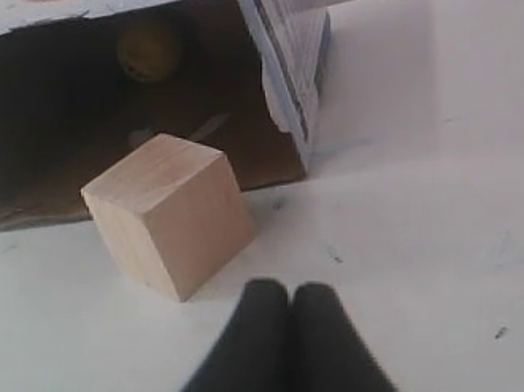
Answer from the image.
Lining my fingers up with the pale wooden cube takes a sideways move of 2.4 inches left.
Along the tool axis, the pale wooden cube sits beyond the tool tip by 10.4 inches.
